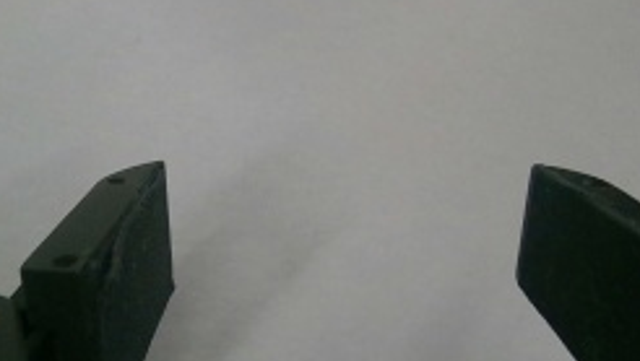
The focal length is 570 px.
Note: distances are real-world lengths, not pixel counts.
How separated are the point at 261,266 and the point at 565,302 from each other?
0.245 feet

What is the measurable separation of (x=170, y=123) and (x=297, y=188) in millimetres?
39

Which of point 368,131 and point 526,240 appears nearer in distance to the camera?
point 526,240

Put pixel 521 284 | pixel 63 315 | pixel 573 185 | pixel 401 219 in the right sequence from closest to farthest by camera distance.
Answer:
pixel 63 315 < pixel 573 185 < pixel 521 284 < pixel 401 219

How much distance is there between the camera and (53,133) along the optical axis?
136 mm

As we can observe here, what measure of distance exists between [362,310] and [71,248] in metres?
0.10

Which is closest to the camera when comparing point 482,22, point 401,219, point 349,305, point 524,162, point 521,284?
point 521,284

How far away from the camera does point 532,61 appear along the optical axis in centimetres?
23.4

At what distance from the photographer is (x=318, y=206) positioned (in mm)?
159

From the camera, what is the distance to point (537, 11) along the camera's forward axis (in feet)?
0.83

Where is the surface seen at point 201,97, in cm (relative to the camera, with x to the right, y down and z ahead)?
(-3.4, -2.4, 15.9)

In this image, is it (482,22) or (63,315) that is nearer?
(63,315)

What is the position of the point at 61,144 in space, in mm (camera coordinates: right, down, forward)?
(-64, -9, 135)

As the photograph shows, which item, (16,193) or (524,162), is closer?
(16,193)

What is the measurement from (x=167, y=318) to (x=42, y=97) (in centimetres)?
6.4

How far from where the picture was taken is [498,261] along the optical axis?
179 millimetres

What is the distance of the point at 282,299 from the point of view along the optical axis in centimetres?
14.2

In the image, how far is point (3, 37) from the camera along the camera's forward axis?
0.14 metres

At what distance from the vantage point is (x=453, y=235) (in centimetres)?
17.6

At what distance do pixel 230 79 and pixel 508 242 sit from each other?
10.2 centimetres

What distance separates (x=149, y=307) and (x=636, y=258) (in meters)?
0.07

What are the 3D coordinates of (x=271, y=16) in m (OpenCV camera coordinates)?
(-0.016, -0.053, 0.185)

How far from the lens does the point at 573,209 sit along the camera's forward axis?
93mm
